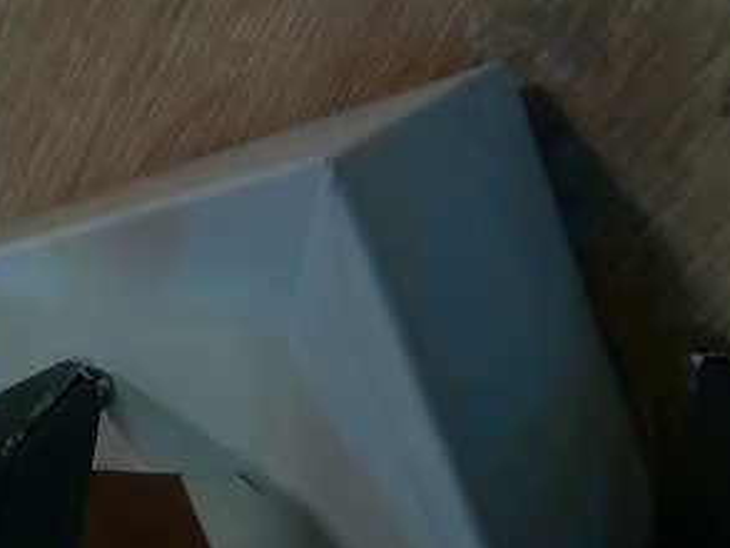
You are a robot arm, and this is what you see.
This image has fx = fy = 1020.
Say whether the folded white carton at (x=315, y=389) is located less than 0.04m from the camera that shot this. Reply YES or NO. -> NO
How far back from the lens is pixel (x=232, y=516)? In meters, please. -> 0.108m
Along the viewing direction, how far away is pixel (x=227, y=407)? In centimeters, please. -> 10.4cm
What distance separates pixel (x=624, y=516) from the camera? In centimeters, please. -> 11.9cm
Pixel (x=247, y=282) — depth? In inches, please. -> 3.8in
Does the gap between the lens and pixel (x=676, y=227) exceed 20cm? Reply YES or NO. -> NO
